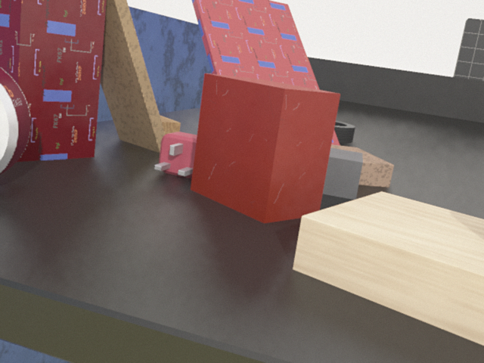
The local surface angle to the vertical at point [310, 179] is 0°.
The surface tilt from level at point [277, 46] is 48°.
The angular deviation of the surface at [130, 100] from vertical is 27°.
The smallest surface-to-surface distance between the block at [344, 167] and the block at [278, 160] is 0.051 m.
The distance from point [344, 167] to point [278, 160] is 0.125 m.
